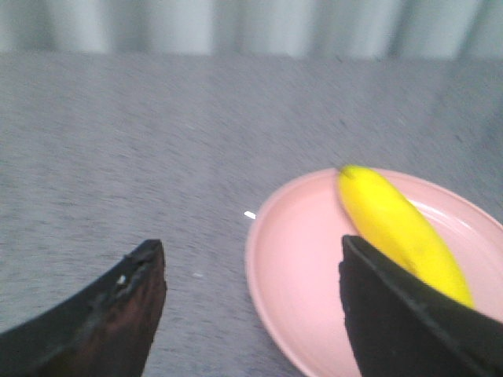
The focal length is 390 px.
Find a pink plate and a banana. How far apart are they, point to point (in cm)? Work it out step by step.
Pink plate: pixel (294, 253), depth ~ 29.1 cm
Banana: pixel (385, 217), depth ~ 27.3 cm
Offset in the image plane ~ 6.8 cm
Depth offset = 29.1 - 27.3 = 1.8 cm
Distance = sqrt(offset in the image plane**2 + depth offset**2) = sqrt(6.8**2 + 1.8**2) = 7.0 cm
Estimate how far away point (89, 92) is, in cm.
45.5
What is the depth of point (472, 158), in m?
0.416
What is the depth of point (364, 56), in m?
0.617
